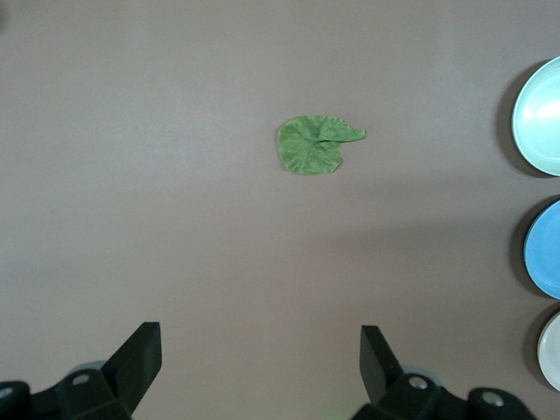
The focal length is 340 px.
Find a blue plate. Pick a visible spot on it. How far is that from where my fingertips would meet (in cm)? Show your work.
Where the fingertips would meet: at (261, 341), depth ~ 16.4 cm
Blue plate: at (543, 236), depth ~ 59.7 cm
Forward = object depth - fingertip depth = 59.7 - 16.4 = 43.3 cm
Right of the fingertips ~ 47.4 cm
Down from the fingertips ~ -2.2 cm
Straight-line distance = sqrt(forward**2 + right**2 + down**2) = sqrt(43.3**2 + 47.4**2 + (-2.2)**2) = 64.2 cm
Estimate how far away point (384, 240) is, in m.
0.619
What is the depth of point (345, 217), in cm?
61.5
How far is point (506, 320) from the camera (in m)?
0.637
